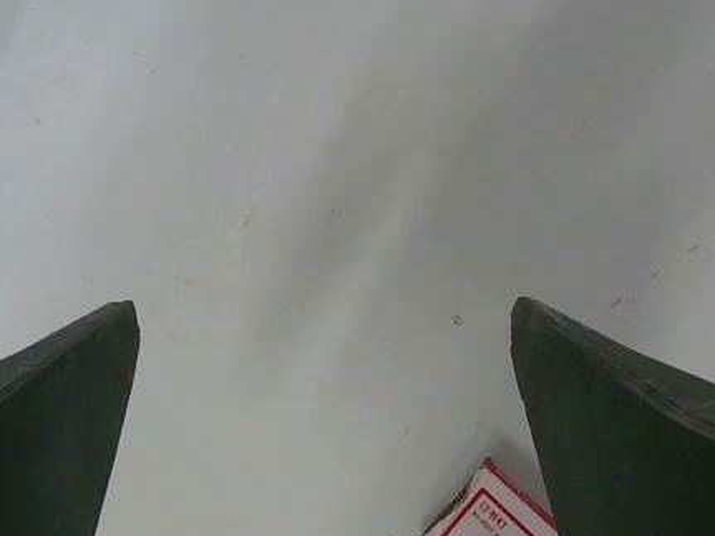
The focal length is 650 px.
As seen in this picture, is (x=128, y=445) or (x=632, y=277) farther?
(x=128, y=445)

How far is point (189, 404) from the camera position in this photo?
28.7 centimetres

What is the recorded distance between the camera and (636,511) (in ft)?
0.30

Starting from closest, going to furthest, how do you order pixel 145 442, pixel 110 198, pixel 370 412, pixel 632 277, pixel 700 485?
pixel 700 485, pixel 632 277, pixel 370 412, pixel 145 442, pixel 110 198

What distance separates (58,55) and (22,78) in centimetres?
2.9

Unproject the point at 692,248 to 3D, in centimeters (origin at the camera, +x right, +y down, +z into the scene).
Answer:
(11.3, -0.7, 22.3)

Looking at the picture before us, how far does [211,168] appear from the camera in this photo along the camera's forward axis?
0.30m

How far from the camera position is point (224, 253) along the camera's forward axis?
29.0 cm

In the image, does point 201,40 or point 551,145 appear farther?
point 201,40

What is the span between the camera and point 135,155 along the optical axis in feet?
1.04

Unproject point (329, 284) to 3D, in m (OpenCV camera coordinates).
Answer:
(-0.012, 0.007, 0.270)

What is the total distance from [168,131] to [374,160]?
0.11 m

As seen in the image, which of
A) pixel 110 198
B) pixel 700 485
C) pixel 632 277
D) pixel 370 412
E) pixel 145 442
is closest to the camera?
pixel 700 485

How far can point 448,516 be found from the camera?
0.764ft

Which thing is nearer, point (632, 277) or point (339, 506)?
point (632, 277)

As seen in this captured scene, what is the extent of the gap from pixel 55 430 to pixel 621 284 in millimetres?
190

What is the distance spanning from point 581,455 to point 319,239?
0.18 meters

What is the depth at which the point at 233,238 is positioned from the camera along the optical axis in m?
0.29

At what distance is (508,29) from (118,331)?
19.5cm

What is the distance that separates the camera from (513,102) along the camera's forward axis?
0.824 feet

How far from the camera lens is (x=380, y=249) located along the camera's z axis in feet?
0.86

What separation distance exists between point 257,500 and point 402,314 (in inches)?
3.87

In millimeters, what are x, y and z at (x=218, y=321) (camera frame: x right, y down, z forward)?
(-62, 23, 287)
